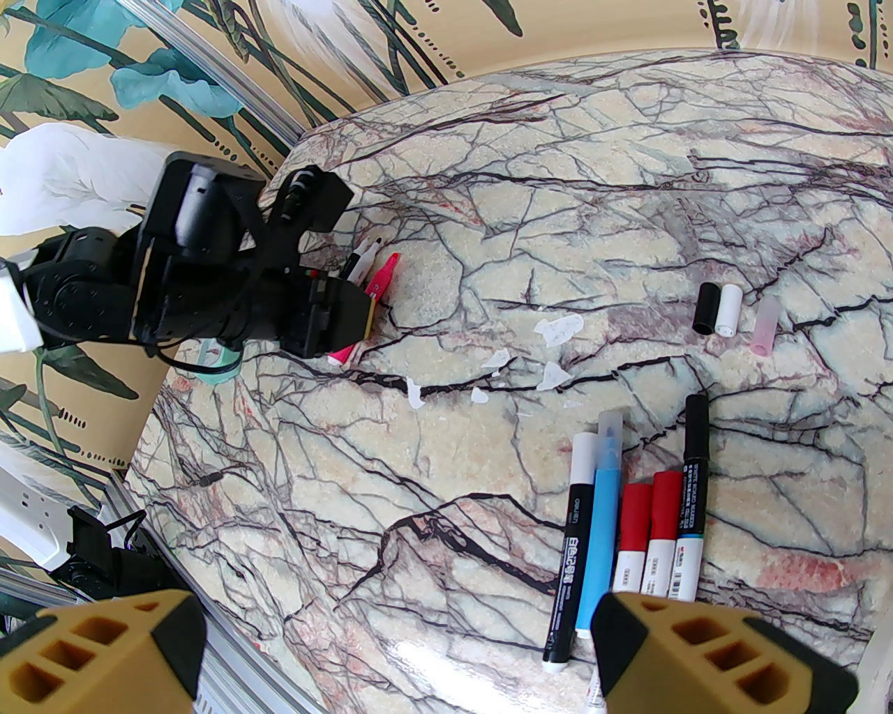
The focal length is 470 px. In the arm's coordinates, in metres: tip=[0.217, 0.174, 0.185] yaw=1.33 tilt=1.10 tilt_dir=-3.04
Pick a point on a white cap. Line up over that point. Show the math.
White cap: at (730, 298)
Spot straight below the gripper: (588, 584)
Error right in the picture ≈ 0.122 m
Error up in the picture ≈ 0.144 m
Picture right, in the arm's axes = (cos(yaw), sin(yaw)) = (cos(1.33), sin(1.33)) = (0.238, 0.971)
Picture up, in the arm's axes = (-sin(yaw), cos(yaw)) = (-0.971, 0.238)
Move = error right · picture right + error up · picture up = 0.122 · (0.238, 0.971) + 0.144 · (-0.971, 0.238) = (-0.111, 0.153) m
Goal = tip + move = (0.217, 0.174) + (-0.111, 0.153) = (0.106, 0.327) m
Distance to move = √((-0.111)² + 0.153²) = 0.189 m
Lined up before the move (within 0.02 m)? 0.189 ≥ 0.02, so no
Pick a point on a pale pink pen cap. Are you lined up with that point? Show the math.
Pale pink pen cap: at (770, 308)
Spot straight below the gripper: (588, 584)
Error right in the picture ≈ 0.146 m
Error up in the picture ≈ 0.130 m
Picture right, in the arm's axes = (cos(yaw), sin(yaw)) = (cos(1.33), sin(1.33)) = (0.238, 0.971)
Picture up, in the arm's axes = (-sin(yaw), cos(yaw)) = (-0.971, 0.238)
Move = error right · picture right + error up · picture up = 0.146 · (0.238, 0.971) + 0.130 · (-0.971, 0.238) = (-0.091, 0.173) m
Goal = tip + move = (0.217, 0.174) + (-0.091, 0.173) = (0.126, 0.347) m
Distance to move = √((-0.091)² + 0.173²) = 0.195 m
Lined up (within 0.02 m)? 0.195 ≥ 0.02, so no
